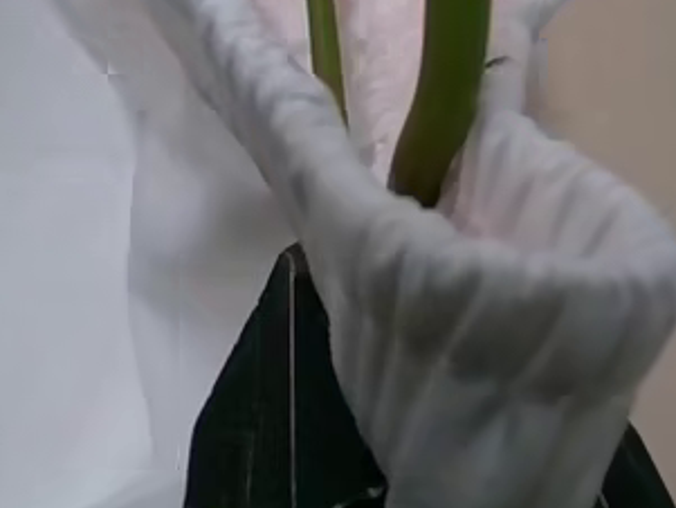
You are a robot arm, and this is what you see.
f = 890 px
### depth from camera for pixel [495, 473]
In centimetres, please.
6.5

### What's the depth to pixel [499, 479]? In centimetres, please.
6.5

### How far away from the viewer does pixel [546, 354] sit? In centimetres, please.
6.3

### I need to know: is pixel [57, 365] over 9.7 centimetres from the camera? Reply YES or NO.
YES

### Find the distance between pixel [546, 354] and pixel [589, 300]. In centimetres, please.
0.5

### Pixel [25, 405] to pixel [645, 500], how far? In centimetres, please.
13.5

